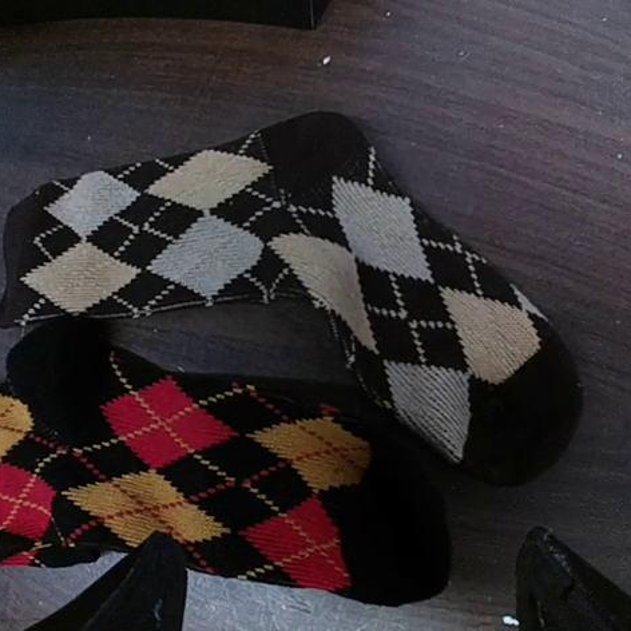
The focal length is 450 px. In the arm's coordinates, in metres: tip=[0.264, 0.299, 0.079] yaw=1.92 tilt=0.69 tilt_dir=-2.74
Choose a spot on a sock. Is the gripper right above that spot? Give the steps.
Sock: at (290, 210)
Going straight down, the gripper lands at: (353, 523)
Offset right in the image: about -0.023 m
Offset up in the image: about 0.116 m
Image right, in the arm's axes = (cos(yaw), sin(yaw)) = (cos(1.92), sin(1.92)) = (-0.342, 0.940)
Image up, in the arm's axes = (-sin(yaw), cos(yaw)) = (-0.940, -0.342)
Move = offset right * image right + offset up * image up = -0.023 * (-0.342, 0.940) + 0.116 * (-0.940, -0.342) = (-0.101, -0.061) m
Goal = tip + move = (0.264, 0.299) + (-0.101, -0.061) = (0.163, 0.238) m
Distance to move = sqrt((-0.101)^2 + (-0.061)^2) = 0.118 m
Lined up (within 0.02 m)? 0.118 >= 0.02, so no
